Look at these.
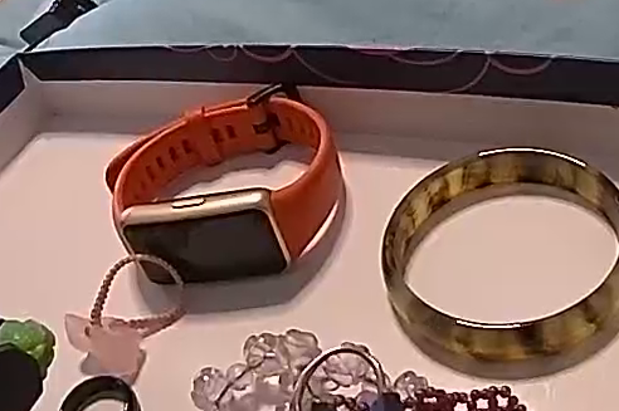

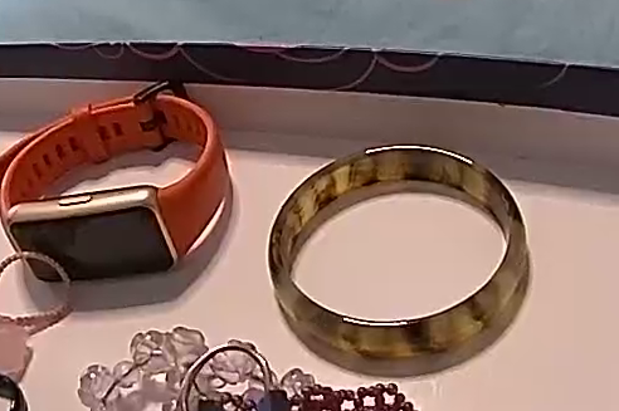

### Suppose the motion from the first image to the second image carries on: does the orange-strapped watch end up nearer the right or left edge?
left

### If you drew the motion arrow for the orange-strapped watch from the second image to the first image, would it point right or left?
right

